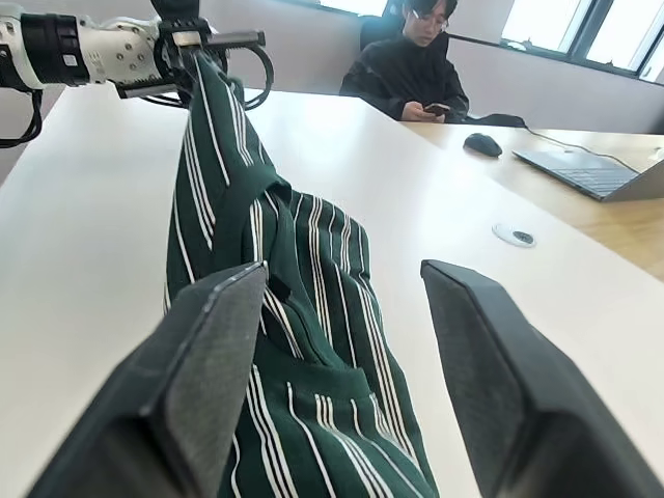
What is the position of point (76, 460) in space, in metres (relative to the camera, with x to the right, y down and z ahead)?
(-0.036, 0.027, 0.043)

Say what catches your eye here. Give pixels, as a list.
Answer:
- laptop [591,171]

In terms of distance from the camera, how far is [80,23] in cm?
30.6

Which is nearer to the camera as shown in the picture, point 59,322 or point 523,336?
point 523,336

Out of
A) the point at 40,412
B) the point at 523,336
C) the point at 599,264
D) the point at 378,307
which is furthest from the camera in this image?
the point at 599,264

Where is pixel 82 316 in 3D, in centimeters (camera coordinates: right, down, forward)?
(-19.8, 4.1, 24.7)

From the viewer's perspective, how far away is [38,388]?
200 millimetres

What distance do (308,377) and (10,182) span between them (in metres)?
0.435

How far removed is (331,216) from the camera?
14.47 inches

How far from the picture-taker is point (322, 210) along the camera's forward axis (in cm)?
36.9

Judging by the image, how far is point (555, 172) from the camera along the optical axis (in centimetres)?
69.8

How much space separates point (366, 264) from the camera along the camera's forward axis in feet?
1.110

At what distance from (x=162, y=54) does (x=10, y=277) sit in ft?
0.842

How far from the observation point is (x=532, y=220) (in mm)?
493

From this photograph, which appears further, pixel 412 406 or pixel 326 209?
pixel 326 209

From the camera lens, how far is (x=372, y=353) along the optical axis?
0.801 ft

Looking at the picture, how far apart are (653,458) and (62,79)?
0.623m

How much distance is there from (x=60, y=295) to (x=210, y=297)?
0.906 feet
